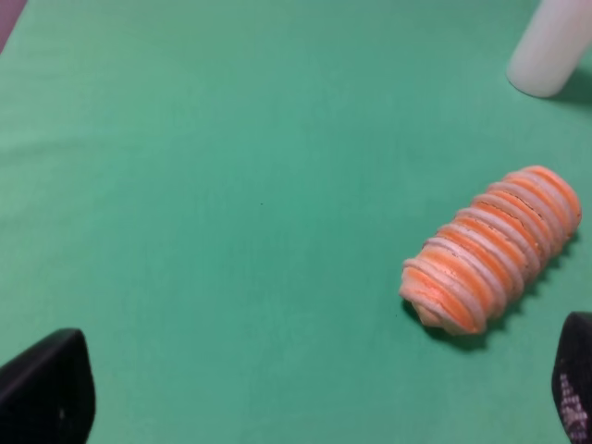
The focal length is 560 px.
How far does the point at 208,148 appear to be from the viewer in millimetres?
421

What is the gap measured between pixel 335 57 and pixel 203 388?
0.956 ft

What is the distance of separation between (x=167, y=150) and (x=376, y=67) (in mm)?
189

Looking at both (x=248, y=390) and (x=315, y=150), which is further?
(x=315, y=150)

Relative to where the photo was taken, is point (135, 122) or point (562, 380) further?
point (135, 122)

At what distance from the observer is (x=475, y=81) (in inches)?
18.70

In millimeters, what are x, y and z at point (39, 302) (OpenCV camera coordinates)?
(-158, 52, 351)

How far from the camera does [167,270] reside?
368 millimetres

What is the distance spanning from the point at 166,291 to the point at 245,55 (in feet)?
0.714

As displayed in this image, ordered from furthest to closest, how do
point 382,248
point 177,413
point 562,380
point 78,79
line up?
1. point 78,79
2. point 382,248
3. point 177,413
4. point 562,380

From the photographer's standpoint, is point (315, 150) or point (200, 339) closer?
point (200, 339)

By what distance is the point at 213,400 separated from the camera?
12.94 inches

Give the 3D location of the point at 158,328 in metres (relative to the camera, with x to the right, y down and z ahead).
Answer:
(-0.084, 0.068, 0.348)

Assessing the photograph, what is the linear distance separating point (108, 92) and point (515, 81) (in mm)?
330

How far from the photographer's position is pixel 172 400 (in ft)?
1.073

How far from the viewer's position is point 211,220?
0.389m

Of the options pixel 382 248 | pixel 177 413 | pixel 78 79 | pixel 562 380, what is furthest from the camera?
pixel 78 79

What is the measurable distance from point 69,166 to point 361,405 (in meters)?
0.257

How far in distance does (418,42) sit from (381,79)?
0.059 metres

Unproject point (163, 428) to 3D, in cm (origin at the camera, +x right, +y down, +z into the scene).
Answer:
(-7.4, 11.8, 31.9)

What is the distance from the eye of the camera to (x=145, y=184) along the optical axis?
40.0 cm

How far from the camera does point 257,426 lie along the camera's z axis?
323 mm

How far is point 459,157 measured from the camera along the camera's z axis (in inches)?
17.05
